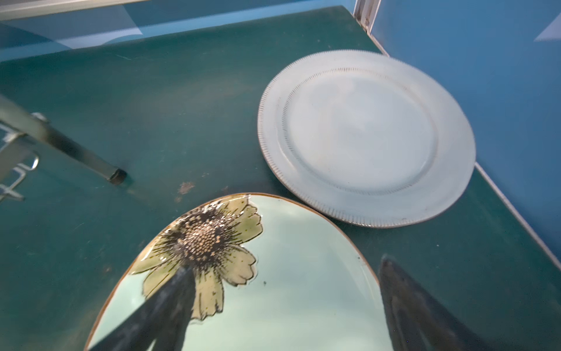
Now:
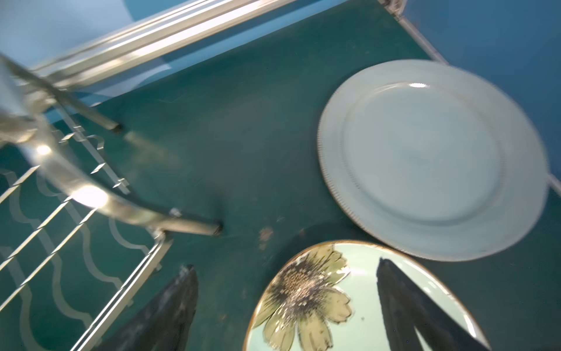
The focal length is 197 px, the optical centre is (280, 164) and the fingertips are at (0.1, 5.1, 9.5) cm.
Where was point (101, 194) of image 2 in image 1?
out of view
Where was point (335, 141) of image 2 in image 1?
[278, 106]
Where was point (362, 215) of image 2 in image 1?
[290, 176]
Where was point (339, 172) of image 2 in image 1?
[275, 133]
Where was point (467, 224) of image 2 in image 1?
[394, 195]
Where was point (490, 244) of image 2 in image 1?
[412, 213]
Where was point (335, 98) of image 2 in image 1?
[286, 70]
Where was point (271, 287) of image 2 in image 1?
[167, 232]
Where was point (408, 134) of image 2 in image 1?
[351, 112]
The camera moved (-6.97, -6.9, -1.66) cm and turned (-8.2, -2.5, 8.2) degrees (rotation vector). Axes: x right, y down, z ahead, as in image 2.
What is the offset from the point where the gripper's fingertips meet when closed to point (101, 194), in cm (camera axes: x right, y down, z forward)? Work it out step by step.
In image 1: out of view, so can't triangulate
Depth ~ 11.1 cm
Right of the camera = (x - centre x) * depth / focal length = (101 - 280) * 11.1 / 197 = -10.1 cm
Down from the camera = (y - centre y) * depth / focal length = (194 - 164) * 11.1 / 197 = 1.7 cm
Offset = (right, down, depth) - fingertips = (-10.1, 1.7, 11.1) - (0.1, 5.1, 9.5) = (-10.2, -3.4, 1.6) cm
Would closing now pinch that exact spot? no
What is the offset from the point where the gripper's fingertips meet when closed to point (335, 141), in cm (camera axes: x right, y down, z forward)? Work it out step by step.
In image 1: (278, 106)
Lens distortion: small
Corrected for the turn = (278, 106) rotated by (8.2, 2.5, -8.2) degrees = (276, 74)
Shift in y = 74 - 141 = -67 px
Pixels from centre = 74 - 164 = -90 px
Depth = (focal length * move down - pixels from centre * move ahead) / shift = (197 * (-6.9) - (-90) * (-1.66)) / (-67) = (-1359.3 - 149.4) / (-67) = -1508.7 / (-67) = 22.5 cm
Right of the camera ~ 6.2 cm
Down from the camera ~ -2.4 cm
Offset = (right, down, depth) - fingertips = (6.2, -2.4, 22.5) - (0.1, 5.1, 9.5) = (6.1, -7.5, 13.0) cm
Would closing now pinch that exact spot? no
